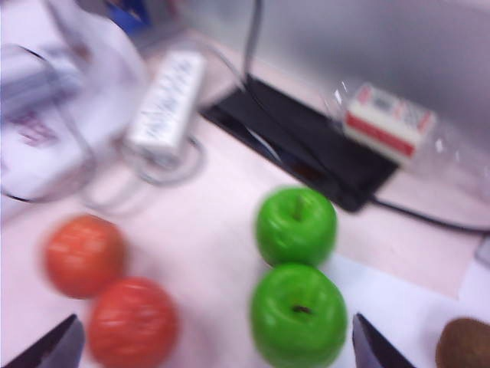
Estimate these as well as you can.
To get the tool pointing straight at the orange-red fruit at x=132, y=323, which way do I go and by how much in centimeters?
8.0 cm left, 14.1 cm down
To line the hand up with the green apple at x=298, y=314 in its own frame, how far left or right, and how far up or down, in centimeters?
4.3 cm right, 13.2 cm down
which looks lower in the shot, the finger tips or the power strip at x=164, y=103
the finger tips
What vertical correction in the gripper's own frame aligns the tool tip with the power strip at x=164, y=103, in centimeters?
6.8 cm down
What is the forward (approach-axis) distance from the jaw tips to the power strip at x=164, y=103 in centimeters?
37.7 cm
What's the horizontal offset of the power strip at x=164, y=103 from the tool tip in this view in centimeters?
10.9 cm left
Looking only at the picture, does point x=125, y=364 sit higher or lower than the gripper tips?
lower
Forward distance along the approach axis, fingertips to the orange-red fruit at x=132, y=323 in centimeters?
10.2 cm
